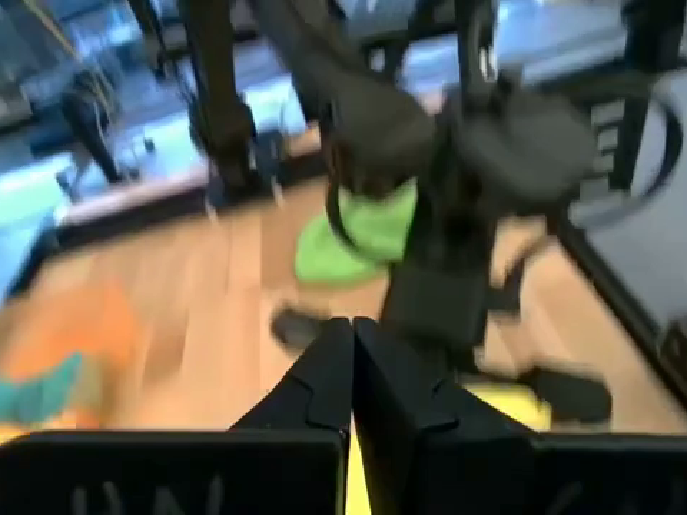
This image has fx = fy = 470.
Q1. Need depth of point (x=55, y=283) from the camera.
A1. 681 mm

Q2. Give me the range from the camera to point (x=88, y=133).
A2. 1861 mm

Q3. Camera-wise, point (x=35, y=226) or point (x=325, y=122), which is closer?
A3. point (x=325, y=122)

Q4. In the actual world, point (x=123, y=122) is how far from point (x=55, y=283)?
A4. 2319 mm

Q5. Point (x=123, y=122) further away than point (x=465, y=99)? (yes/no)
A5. yes

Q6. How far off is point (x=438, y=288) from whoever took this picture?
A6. 276 mm

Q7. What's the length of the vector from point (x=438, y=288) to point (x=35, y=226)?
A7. 2914 mm

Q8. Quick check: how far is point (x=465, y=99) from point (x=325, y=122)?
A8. 114 mm

